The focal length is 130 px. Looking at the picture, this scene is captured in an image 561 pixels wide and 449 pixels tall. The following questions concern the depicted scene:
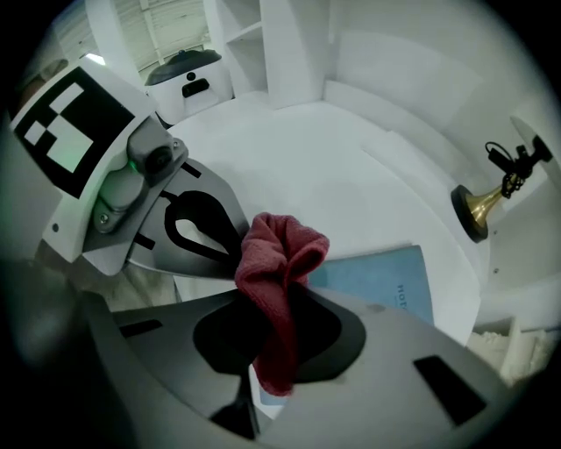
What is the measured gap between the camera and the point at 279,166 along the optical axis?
20.7 centimetres

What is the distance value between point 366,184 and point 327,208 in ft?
0.281

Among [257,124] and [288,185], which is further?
[257,124]

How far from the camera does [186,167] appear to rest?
8.9 cm

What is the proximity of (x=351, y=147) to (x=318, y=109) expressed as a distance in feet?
0.720

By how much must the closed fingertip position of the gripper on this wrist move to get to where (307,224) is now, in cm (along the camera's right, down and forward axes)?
(3.6, -4.9, 5.2)

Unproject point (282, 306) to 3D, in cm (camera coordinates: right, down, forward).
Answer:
(-0.1, 5.6, 7.8)

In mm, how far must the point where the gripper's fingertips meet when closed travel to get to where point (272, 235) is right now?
41

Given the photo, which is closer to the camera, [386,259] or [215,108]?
[386,259]

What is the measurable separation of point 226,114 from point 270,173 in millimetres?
353

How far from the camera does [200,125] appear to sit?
1.075 feet

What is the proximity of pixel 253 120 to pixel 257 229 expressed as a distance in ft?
1.114

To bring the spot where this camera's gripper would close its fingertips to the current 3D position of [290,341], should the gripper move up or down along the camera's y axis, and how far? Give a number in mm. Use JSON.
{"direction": "down", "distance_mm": 36}

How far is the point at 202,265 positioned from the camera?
0.089m

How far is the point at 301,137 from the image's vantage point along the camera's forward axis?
246 millimetres

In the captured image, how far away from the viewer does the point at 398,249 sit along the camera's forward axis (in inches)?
5.10

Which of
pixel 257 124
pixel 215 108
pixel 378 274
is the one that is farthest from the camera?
pixel 215 108

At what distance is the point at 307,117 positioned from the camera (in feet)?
0.957

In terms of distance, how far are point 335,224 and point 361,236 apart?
0.119ft

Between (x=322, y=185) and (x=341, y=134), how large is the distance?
0.172 metres

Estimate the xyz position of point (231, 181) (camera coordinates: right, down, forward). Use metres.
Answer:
(-0.082, -0.062, 0.197)

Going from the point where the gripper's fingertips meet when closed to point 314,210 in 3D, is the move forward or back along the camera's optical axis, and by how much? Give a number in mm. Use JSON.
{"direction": "forward", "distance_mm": 60}

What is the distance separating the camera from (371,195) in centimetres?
17.4

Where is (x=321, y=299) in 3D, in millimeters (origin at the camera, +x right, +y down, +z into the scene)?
(22, 46, 69)

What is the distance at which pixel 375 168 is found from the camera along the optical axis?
0.200 metres

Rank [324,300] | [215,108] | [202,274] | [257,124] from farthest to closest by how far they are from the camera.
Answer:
[215,108]
[257,124]
[202,274]
[324,300]

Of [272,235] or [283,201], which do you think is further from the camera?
[283,201]
